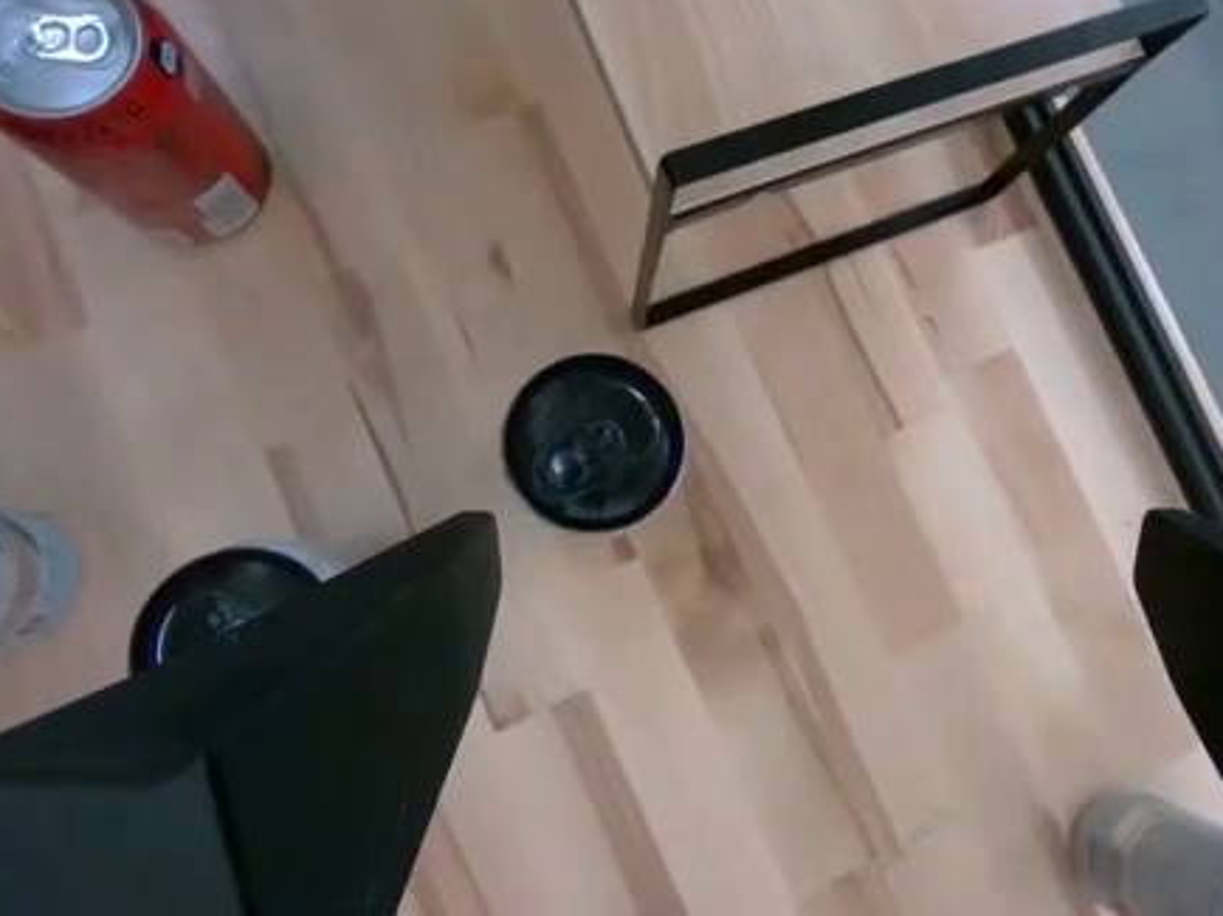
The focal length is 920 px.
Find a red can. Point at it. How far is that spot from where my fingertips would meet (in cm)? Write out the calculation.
Where the fingertips would meet: at (842, 559), depth ≈ 10.9 cm
Red can: at (91, 83), depth ≈ 29.5 cm
Ahead = object depth − fingertip depth = 29.5 − 10.9 = 18.6 cm
Right of the fingertips ≈ -22.6 cm
Down from the fingertips ≈ -12.2 cm
Total distance = √(ahead² + right² + down²) = √(18.6² + (-22.6)² + (-12.2)²) = 31.7 cm
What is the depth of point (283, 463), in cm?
40.1
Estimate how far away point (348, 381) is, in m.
0.412
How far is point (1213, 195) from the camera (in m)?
1.524
